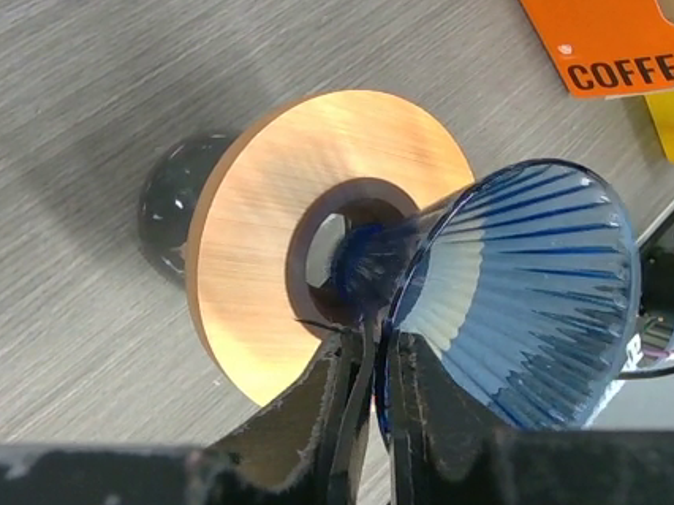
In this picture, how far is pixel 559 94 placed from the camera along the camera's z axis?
1.529ft

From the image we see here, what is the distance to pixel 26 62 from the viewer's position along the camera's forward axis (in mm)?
282

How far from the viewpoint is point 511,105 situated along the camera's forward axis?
44.1 centimetres

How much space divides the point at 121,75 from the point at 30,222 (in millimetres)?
80

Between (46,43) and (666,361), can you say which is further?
(666,361)

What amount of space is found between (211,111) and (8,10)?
9.6 centimetres

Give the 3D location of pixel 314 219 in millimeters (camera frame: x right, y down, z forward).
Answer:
(-7, -11, 207)

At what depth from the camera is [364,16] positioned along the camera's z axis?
1.195ft

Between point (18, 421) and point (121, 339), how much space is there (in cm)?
5.9

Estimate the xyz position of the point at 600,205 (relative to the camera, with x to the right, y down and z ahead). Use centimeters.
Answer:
(7.2, -1.3, 16.4)

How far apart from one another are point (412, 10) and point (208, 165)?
16.1 cm

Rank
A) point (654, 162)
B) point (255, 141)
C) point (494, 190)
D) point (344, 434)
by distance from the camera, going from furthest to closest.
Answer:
point (654, 162), point (255, 141), point (494, 190), point (344, 434)

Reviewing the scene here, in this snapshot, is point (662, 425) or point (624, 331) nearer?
point (624, 331)

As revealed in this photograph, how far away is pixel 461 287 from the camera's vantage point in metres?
0.189

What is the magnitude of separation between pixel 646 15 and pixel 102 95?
315 millimetres

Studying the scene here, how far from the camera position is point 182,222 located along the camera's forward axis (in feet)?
1.086

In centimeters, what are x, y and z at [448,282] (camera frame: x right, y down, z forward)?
(3.4, 0.9, 18.9)

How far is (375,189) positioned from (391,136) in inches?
0.75

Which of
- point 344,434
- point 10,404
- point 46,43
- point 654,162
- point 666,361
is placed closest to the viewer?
point 344,434

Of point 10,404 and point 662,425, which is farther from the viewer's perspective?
point 662,425

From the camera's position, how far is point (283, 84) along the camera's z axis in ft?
1.135

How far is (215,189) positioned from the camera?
18.9 centimetres

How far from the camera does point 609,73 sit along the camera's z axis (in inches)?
16.73
